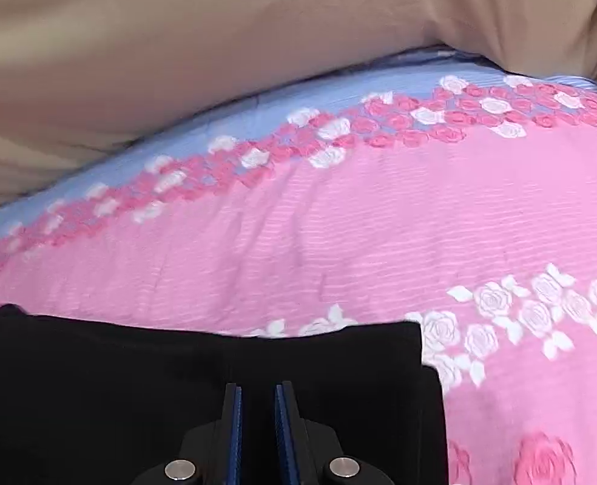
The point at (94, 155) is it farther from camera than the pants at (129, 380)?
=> yep
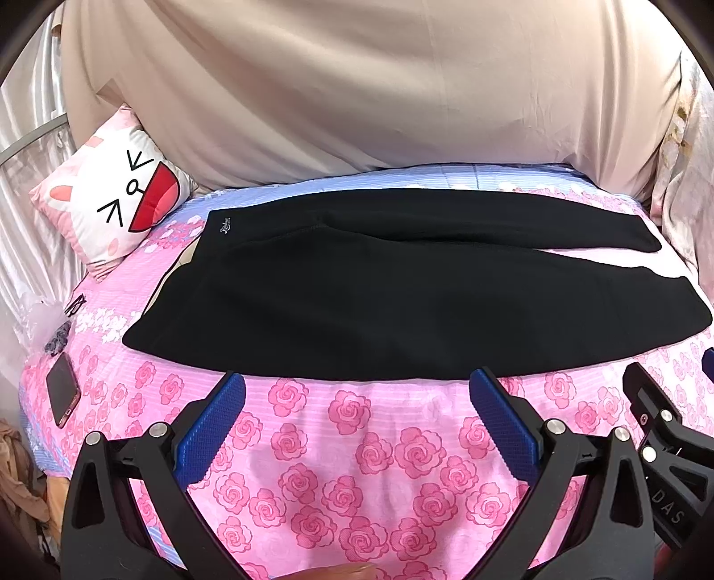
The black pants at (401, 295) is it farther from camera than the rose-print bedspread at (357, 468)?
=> yep
